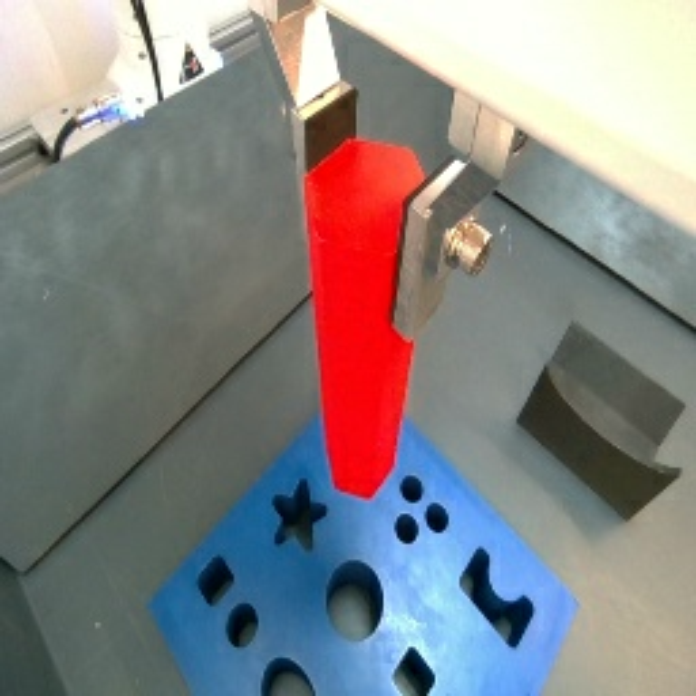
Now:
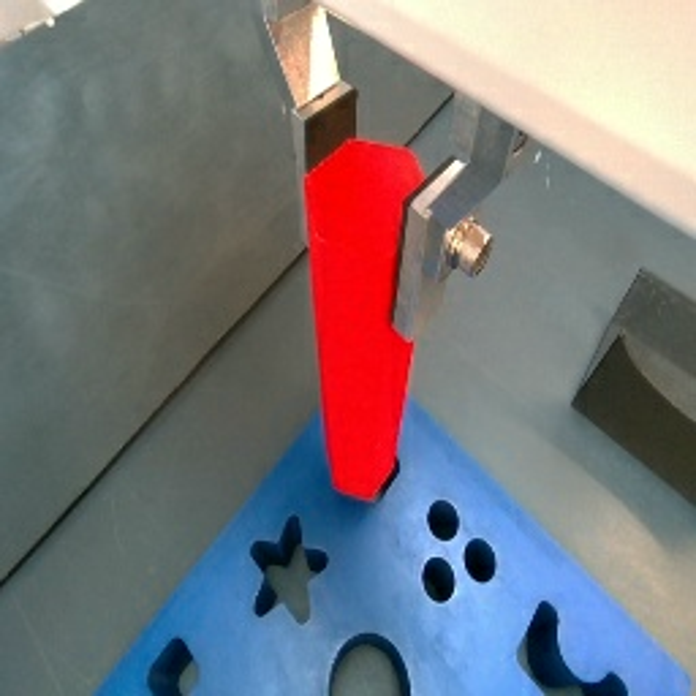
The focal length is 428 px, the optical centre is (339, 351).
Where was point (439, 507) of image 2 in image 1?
[409, 480]
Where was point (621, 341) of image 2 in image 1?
[546, 372]
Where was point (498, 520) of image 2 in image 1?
[451, 491]
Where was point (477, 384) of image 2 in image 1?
[444, 401]
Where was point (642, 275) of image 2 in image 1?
[573, 327]
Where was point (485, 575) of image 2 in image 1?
[439, 528]
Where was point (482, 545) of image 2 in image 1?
[439, 507]
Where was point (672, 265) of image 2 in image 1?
[601, 320]
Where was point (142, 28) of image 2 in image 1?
[204, 119]
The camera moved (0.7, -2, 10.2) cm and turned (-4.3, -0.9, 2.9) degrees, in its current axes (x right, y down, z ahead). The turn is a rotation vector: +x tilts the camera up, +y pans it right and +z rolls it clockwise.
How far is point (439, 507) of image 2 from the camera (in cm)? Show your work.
In image 1: (409, 480)
Lens distortion: small, but non-square pixels can throw off triangulation
Estimated depth ≈ 26.5 cm
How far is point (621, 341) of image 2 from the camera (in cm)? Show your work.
In image 1: (546, 372)
Lens distortion: small
With the camera's turn undone = (546, 372) rotated by (4.3, 0.9, -2.9) degrees = (554, 329)
Parallax in x = 554 - 621 = -67 px
Pixels from centre = 554 - 339 = 215 px
Depth = (focal length · move right - pixels from centre · move ahead) / parallax = (428 · 0.7 - 215 · 10.2) / (-67) = (299.6 - 2193) / (-67) = -1893.4 / (-67) = 28.3 cm
